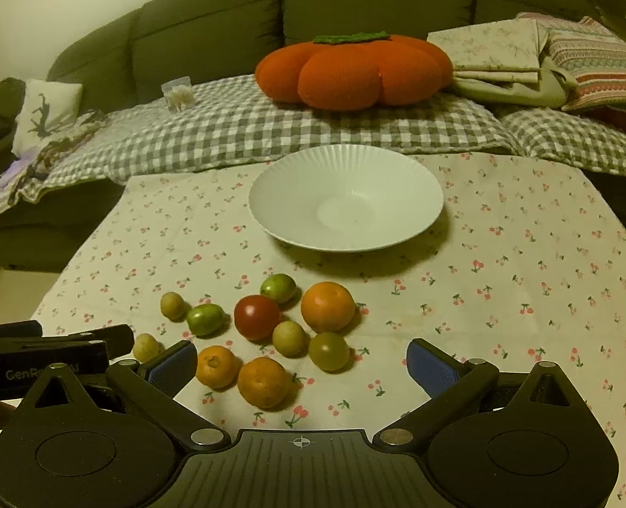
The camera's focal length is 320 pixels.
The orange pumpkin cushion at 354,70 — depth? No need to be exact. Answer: ~42 centimetres
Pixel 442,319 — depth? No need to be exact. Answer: ~25 centimetres
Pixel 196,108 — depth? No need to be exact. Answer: ~62 centimetres
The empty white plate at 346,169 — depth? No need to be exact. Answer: ~41 centimetres
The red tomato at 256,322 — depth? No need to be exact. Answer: ~24 centimetres
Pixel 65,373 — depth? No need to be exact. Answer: ~7 centimetres
